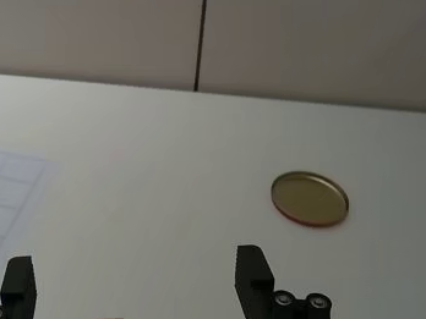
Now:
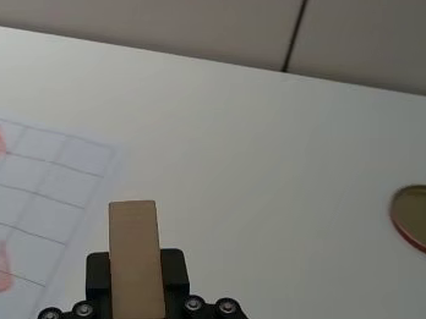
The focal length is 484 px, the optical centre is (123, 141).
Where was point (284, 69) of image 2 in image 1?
[194, 89]
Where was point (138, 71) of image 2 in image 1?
[69, 99]
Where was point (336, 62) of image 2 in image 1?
[233, 81]
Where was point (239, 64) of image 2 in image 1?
[156, 88]
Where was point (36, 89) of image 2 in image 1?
out of view
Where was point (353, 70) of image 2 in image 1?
[248, 86]
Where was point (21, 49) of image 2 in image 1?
out of view
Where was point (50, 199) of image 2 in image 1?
out of view
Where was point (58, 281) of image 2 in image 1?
out of view
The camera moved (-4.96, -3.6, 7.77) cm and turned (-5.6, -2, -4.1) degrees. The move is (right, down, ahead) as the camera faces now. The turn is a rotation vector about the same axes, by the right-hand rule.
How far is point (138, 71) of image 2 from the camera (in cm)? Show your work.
Same point in image 1: (69, 99)
Lens distortion: small
Corrected for the turn = (69, 99) rotated by (5.6, 2, 4.1) degrees = (90, 48)
Parallax in x = 90 − 138 = -48 px
Pixels from centre = 90 − 123 = -33 px
Depth = (focal length × move right − pixels from centre × move ahead) ÷ parallax = (484 × (-4.96) − (-33) × 7.77) ÷ (-48) = (-2400.64 − (-256.41)) ÷ (-48) = -2144.23 ÷ (-48) = 44.7 cm
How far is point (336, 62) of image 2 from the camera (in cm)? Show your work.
Same point in image 1: (233, 81)
Lens distortion: small
Corrected for the turn = (233, 81) rotated by (5.6, 2, 4.1) degrees = (259, 40)
Parallax in x = 259 − 336 = -77 px
Pixels from centre = 259 − 123 = 136 px
Depth = (focal length × move right − pixels from centre × move ahead) ÷ parallax = (484 × (-4.96) − 136 × 7.77) ÷ (-77) = (-2400.64 − 1056.72) ÷ (-77) = -3457.36 ÷ (-77) = 44.9 cm
